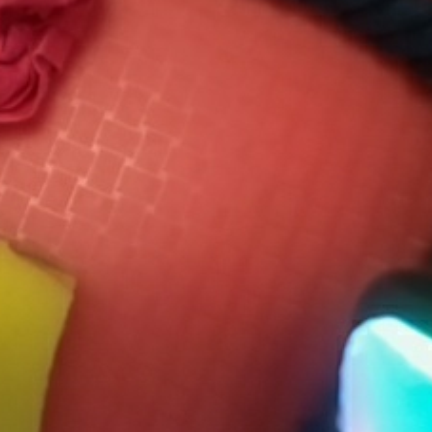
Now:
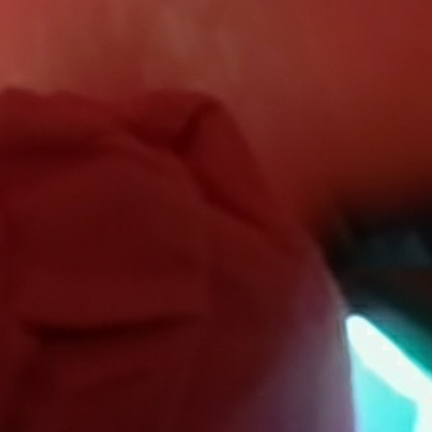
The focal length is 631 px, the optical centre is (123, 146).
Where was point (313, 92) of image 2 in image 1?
out of view
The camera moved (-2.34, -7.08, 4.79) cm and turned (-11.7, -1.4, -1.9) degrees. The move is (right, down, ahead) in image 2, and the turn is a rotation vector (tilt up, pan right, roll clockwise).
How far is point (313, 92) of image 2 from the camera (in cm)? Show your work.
In image 1: out of view, so can't triangulate
Depth by eye ~ 9.0 cm
